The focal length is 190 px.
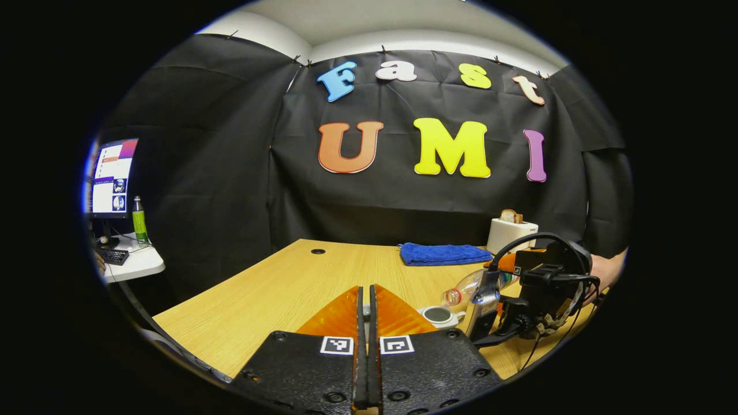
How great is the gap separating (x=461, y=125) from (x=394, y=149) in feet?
1.20

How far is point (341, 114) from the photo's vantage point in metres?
0.83

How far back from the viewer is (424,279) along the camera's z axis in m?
0.46

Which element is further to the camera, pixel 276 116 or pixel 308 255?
pixel 276 116

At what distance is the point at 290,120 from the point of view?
2.756 ft

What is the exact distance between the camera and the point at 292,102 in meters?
0.84

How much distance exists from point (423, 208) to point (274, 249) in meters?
0.78

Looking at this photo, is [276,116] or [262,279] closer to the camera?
[262,279]

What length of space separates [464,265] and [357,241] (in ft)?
1.55

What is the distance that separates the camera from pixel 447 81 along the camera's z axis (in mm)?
718

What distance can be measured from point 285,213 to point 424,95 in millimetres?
1005

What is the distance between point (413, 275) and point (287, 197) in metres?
0.72

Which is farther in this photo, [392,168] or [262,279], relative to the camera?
[392,168]

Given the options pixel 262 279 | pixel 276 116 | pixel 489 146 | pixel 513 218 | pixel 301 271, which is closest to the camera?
pixel 262 279

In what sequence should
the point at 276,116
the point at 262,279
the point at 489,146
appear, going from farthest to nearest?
the point at 276,116, the point at 489,146, the point at 262,279

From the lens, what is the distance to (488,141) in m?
0.69

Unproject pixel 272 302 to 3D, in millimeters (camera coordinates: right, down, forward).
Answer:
(-188, 204, 288)

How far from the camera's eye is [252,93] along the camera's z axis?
63.8cm

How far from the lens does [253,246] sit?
30.43 inches

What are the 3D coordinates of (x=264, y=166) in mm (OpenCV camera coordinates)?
(-532, -265, 817)

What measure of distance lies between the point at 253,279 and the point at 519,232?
0.82 meters

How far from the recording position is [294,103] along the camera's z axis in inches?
33.16

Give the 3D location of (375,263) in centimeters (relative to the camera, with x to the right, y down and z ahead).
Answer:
(2.6, 18.9, 58.1)
